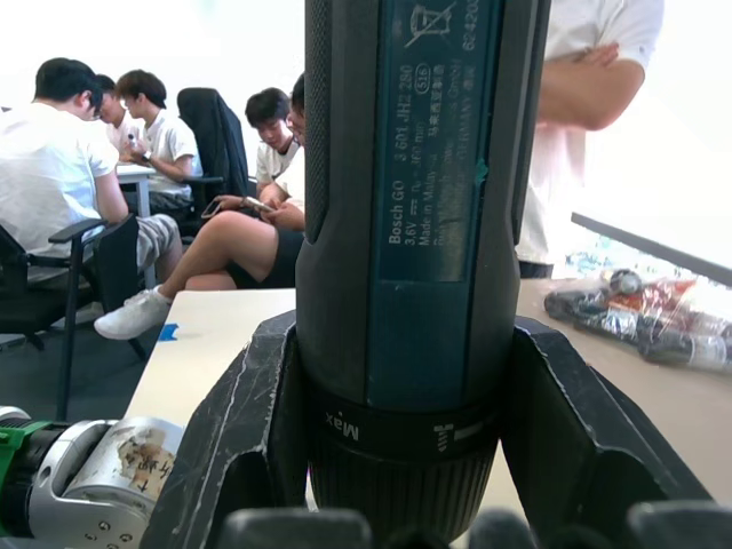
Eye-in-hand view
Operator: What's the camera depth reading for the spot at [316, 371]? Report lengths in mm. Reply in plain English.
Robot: Looks like 72 millimetres.
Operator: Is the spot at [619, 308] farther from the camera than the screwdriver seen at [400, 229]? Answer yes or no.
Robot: yes
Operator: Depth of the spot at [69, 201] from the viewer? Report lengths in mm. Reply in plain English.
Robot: Maybe 1399 millimetres.
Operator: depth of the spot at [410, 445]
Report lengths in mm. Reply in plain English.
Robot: 71 millimetres, roughly.
